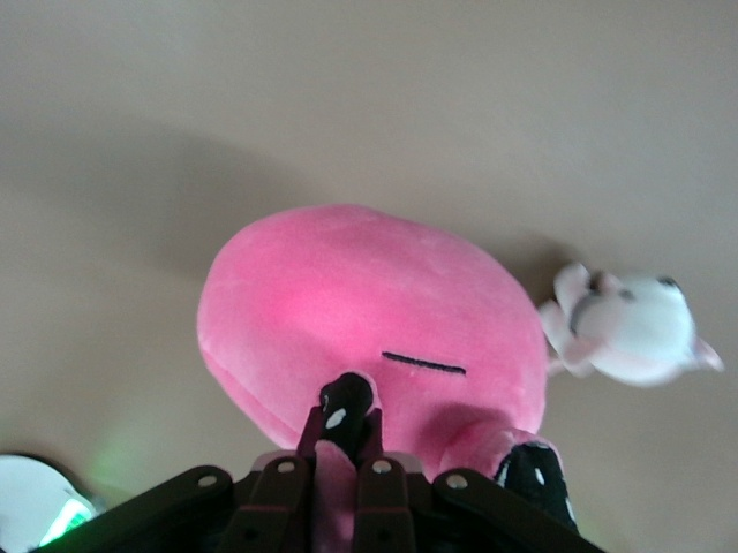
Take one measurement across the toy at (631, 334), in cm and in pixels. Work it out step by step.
True size ≈ 10.9 cm
Edge pixels: (624, 381), (641, 275)
Apparent size = √((641 − 624)² + (381 − 275)²) = 107 px
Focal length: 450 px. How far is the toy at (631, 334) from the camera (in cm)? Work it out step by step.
Distance = focal length × true size ÷ apparent size = 450 × 10.9 ÷ 107 = 45.8 cm
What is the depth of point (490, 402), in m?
0.180
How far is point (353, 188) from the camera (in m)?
0.503
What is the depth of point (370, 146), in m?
0.487
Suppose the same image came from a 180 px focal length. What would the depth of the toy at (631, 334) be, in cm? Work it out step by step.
Distance = focal length × true size ÷ apparent size = 180 × 10.9 ÷ 107 = 18.3 cm
